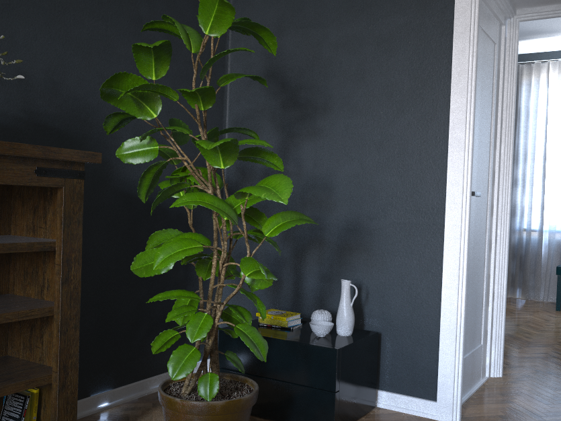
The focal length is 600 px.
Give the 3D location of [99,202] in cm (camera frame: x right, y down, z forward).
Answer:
(-84, -4, 280)

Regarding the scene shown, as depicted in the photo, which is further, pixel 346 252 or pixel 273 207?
pixel 273 207

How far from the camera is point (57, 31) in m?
2.58

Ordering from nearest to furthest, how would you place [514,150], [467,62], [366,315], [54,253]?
[54,253] < [467,62] < [366,315] < [514,150]

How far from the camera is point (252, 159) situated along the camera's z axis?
7.87 feet

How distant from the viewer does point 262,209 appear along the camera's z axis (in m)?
3.43

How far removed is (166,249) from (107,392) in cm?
115

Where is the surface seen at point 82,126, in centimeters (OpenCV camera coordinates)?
(-88, -38, 271)

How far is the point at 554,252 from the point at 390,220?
458 cm

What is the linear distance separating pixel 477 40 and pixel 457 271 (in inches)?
42.8

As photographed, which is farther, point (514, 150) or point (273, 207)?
point (514, 150)

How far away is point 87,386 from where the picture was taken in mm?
2773

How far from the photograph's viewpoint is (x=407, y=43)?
2971 millimetres

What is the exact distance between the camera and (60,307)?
2.13 meters

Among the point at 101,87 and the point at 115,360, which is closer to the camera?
the point at 101,87

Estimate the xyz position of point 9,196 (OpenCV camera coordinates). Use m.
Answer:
(-1.06, -0.06, 2.37)

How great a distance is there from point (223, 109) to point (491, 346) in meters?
2.16

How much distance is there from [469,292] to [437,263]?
0.46 meters

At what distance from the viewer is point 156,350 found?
7.50ft

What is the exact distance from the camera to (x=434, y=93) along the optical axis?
2894 millimetres

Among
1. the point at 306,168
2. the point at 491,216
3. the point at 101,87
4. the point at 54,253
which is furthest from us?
the point at 491,216

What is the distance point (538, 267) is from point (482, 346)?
3831 millimetres

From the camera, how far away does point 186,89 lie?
2077mm
